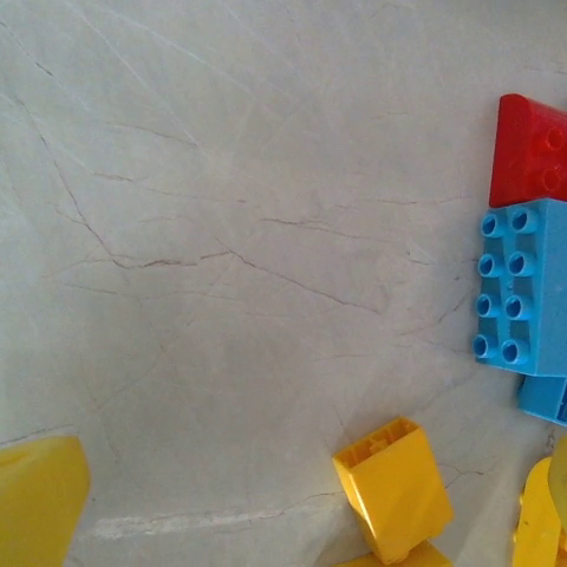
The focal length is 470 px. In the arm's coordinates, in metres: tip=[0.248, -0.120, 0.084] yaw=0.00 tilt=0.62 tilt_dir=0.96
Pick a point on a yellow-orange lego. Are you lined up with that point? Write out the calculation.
Yellow-orange lego: at (388, 473)
Spot straight below the gripper: (239, 398)
Offset right in the picture ≈ 0.048 m
Offset up in the picture ≈ -0.026 m
Picture right, in the arm's axes = (cos(yaw), sin(yaw)) = (cos(0.00), sin(0.00)) = (1.000, 0.000)
Picture up, in the arm's axes = (-sin(yaw), cos(yaw)) = (0.000, 1.000)
Move = offset right × picture right + offset up × picture up = 0.048 × (1.000, 0.000) + (-0.026) × (0.000, 1.000) = (0.048, -0.026) m
Goal = tip + move = (0.248, -0.120) + (0.048, -0.026) = (0.296, -0.146) m
Distance to move = √(0.048² + (-0.026)²) = 0.055 m
Lined up (within 0.02 m)? 0.055 ≥ 0.02, so no
